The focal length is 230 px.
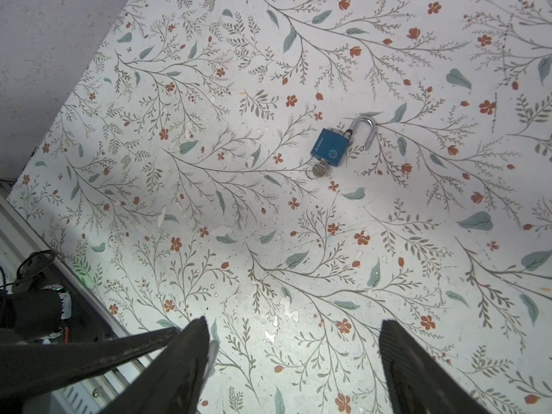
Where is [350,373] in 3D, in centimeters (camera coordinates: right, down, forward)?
(8.3, 17.2, 25.4)

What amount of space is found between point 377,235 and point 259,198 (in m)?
0.155

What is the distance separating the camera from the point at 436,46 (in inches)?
10.65

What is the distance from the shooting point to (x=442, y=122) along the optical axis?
25.7cm

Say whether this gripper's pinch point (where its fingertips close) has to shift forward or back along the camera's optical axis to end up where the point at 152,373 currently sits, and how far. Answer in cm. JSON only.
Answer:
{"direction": "back", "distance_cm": 2.5}

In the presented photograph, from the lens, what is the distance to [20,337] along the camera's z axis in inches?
12.05

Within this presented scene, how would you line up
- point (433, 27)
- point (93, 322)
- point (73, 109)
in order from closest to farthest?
point (433, 27), point (93, 322), point (73, 109)

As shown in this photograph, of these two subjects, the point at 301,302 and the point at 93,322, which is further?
the point at 93,322

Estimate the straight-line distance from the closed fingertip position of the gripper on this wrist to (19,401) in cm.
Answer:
10.9

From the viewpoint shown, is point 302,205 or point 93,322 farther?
point 93,322

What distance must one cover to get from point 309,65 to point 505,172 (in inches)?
10.58

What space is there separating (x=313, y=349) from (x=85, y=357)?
0.734 ft

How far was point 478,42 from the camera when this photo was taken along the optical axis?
25.6 centimetres

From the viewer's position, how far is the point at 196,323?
0.092m

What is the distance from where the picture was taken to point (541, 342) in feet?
0.674

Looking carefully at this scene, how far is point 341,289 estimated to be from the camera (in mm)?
268

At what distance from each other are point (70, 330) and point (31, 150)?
383mm

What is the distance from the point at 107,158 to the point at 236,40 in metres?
0.278

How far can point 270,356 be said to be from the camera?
282 millimetres

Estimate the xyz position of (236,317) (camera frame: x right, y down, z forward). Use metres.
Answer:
(-0.048, 0.131, 0.302)

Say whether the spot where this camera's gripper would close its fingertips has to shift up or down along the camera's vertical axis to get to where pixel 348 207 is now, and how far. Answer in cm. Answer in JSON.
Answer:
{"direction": "up", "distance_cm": 4.8}

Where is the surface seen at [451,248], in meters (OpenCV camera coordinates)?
(0.192, 0.042, 0.238)

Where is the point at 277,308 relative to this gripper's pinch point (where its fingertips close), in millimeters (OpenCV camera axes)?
(-4, 68, 192)

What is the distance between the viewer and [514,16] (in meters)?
0.248

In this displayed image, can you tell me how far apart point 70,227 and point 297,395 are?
1.384 feet

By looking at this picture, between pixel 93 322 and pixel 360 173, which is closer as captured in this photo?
pixel 360 173

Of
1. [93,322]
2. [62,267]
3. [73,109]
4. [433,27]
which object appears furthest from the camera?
[73,109]
